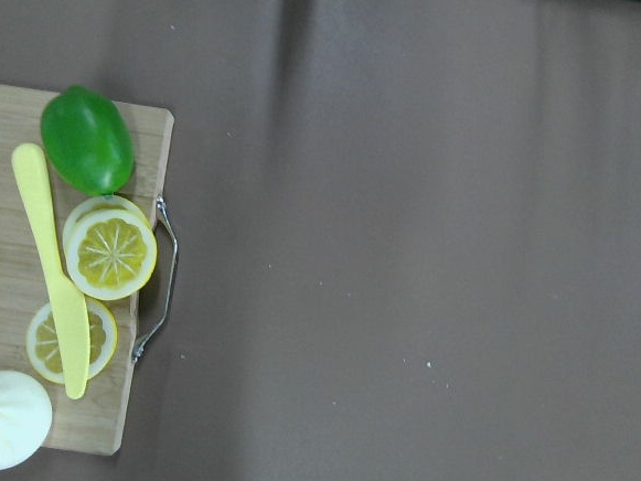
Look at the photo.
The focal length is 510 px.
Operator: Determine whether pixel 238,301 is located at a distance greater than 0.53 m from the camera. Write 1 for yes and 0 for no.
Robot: 0
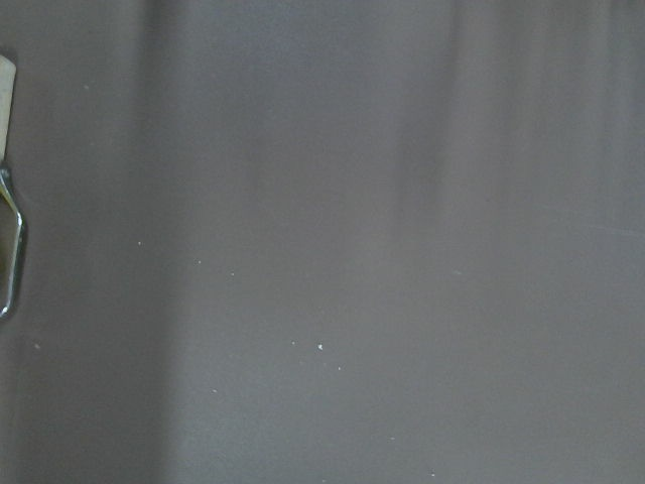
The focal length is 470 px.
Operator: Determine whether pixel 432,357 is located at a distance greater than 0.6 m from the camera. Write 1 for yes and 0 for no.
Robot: 0
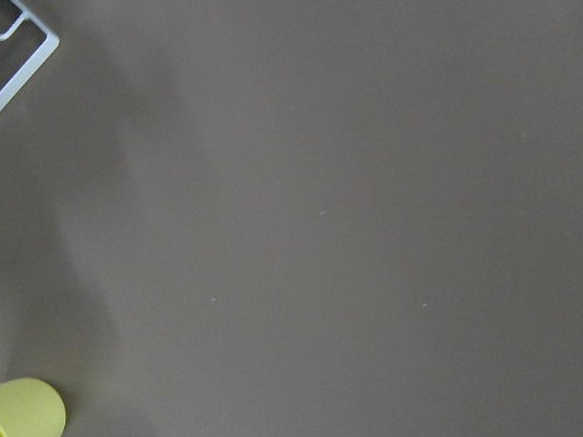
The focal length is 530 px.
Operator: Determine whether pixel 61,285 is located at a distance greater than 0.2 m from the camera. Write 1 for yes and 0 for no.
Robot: 1
